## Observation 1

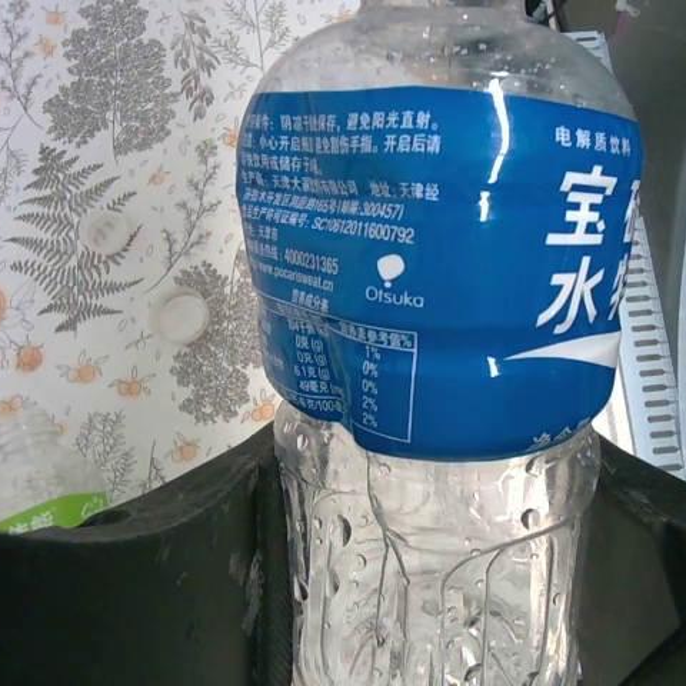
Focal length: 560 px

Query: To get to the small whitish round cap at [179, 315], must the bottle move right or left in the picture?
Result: Left
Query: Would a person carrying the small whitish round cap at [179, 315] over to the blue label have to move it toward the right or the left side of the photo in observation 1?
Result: Right
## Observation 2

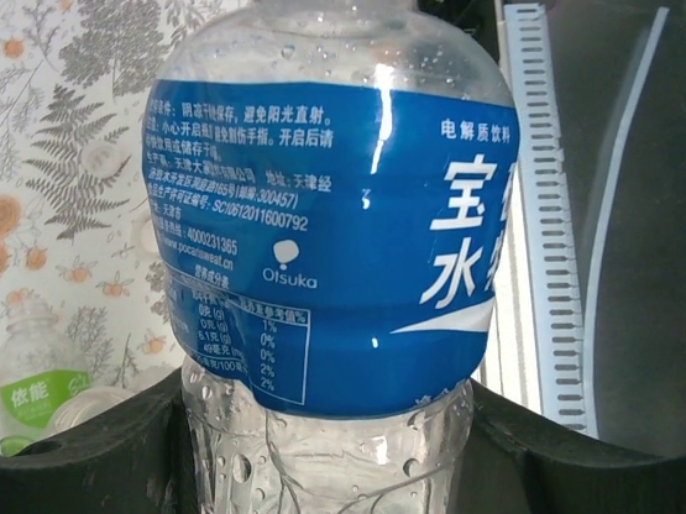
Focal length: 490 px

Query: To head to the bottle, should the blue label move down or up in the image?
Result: Down
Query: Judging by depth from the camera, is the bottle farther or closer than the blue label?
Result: Farther
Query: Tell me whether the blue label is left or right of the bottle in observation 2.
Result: Right
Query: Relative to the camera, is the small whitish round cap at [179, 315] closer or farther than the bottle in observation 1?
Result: Farther
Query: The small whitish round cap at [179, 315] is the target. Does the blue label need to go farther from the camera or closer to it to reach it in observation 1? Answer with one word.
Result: Farther
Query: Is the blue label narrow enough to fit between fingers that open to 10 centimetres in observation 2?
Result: Yes
